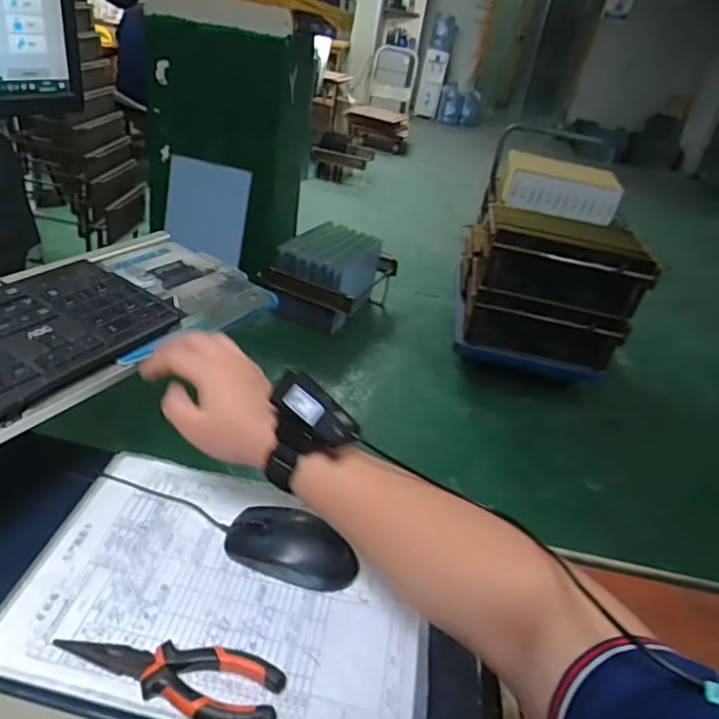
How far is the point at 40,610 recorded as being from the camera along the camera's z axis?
41.8 centimetres

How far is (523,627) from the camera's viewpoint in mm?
360

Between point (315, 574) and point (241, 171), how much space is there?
2.18 meters

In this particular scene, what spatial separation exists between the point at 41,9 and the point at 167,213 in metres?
1.97

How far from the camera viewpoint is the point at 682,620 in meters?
0.97

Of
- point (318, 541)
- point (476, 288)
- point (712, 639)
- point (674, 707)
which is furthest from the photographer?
point (476, 288)

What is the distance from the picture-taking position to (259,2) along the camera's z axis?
6.688 feet

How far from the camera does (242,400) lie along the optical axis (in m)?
0.44

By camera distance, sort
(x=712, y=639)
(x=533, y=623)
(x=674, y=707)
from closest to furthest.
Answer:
(x=674, y=707) < (x=533, y=623) < (x=712, y=639)

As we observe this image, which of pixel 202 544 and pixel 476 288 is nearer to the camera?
pixel 202 544

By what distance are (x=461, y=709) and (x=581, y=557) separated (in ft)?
1.33

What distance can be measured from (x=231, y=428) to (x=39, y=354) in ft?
0.60

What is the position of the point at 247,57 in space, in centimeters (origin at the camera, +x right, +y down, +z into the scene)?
(-41.1, -110.5, 214.3)

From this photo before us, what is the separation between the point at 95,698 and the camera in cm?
37.6

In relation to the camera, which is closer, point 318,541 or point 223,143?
point 318,541

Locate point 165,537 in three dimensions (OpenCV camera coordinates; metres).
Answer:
(-0.166, 0.152, 0.490)

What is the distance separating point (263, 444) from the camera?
435 mm

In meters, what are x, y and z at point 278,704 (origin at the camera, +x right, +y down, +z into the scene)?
(-0.056, 0.236, 0.394)

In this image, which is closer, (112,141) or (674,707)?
(674,707)

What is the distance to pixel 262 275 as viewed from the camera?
8.258ft

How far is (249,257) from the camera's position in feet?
8.22

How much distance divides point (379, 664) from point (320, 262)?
7.117ft

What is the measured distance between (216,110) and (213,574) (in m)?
2.18
